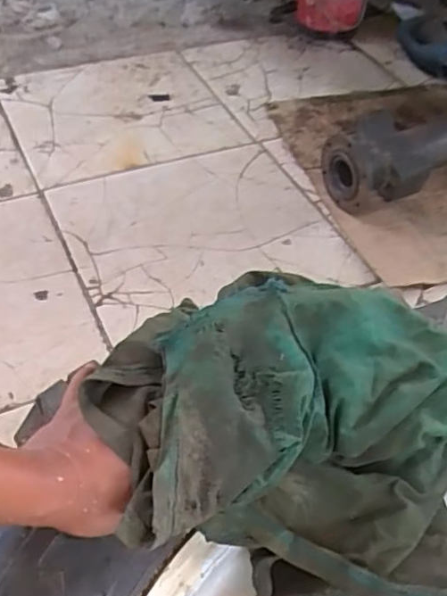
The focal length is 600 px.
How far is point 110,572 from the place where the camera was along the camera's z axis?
0.386 meters

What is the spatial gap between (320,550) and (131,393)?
0.176 metres

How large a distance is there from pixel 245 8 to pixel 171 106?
1.783ft

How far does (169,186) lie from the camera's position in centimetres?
99.2

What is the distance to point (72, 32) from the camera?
1.415 m

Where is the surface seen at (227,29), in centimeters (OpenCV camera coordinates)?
(1.1, -61.9, 140.0)

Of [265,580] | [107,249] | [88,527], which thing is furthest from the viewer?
[107,249]

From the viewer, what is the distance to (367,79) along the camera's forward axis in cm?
128.7

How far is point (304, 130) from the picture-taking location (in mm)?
1132

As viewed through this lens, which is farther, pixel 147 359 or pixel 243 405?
pixel 147 359

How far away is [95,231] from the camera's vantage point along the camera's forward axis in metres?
0.918

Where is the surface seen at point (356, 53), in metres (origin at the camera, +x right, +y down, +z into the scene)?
(0.302, -0.552, 1.359)

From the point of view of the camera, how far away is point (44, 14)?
1.455 meters

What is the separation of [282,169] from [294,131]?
126 millimetres

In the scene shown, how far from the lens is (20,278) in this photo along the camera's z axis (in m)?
0.839

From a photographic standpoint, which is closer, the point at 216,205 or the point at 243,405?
the point at 243,405

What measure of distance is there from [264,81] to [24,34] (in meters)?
0.580

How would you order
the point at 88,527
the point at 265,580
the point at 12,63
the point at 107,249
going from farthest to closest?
the point at 12,63 > the point at 107,249 > the point at 265,580 > the point at 88,527

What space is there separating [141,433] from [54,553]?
0.093 metres

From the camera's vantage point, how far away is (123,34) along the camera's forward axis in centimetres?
140.4

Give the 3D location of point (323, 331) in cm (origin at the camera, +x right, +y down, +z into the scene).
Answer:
(7.4, 2.5, 44.0)

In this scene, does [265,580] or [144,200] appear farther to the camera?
[144,200]

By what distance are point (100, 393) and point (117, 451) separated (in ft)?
0.164
